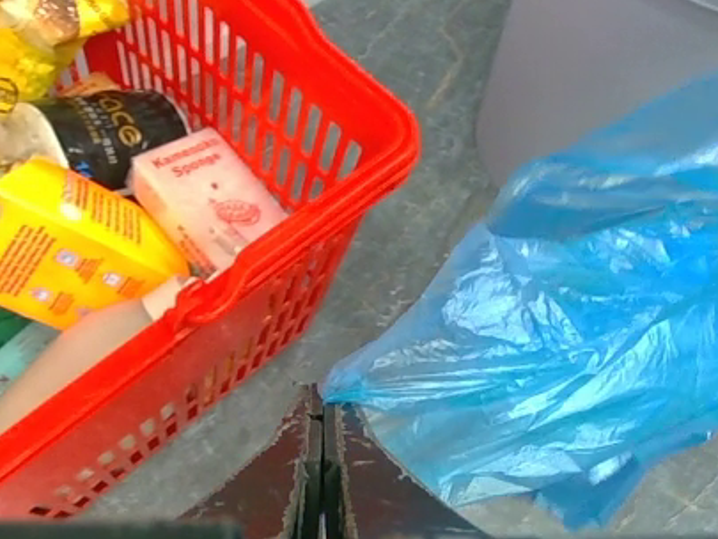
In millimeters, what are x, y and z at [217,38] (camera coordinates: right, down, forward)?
(-86, -140, 427)

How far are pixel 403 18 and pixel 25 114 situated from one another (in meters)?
0.41

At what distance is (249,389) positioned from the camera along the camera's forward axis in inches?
20.60

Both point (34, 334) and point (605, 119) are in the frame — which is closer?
point (34, 334)

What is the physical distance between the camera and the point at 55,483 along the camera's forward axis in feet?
1.19

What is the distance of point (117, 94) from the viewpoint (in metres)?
0.50

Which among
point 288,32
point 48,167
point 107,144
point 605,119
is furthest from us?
point 605,119

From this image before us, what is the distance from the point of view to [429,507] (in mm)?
84

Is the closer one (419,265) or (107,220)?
(107,220)

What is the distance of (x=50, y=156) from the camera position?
447 mm

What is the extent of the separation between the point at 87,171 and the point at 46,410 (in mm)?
226

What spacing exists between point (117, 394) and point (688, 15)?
36.5cm

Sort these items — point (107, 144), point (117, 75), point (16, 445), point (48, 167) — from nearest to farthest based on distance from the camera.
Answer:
1. point (16, 445)
2. point (48, 167)
3. point (107, 144)
4. point (117, 75)

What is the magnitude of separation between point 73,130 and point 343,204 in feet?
0.76

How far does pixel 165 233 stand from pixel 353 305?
173 millimetres

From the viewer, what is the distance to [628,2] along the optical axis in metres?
0.42

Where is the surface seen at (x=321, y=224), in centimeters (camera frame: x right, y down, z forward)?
(-1.7, -2.0, 32.2)

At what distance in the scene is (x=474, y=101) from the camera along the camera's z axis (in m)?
0.69

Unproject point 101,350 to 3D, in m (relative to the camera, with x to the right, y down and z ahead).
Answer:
(-0.145, 0.045, 0.383)

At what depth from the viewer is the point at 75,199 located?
1.340ft

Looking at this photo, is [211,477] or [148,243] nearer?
[148,243]

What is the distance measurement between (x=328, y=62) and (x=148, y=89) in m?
0.23

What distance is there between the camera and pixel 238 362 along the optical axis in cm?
45.2
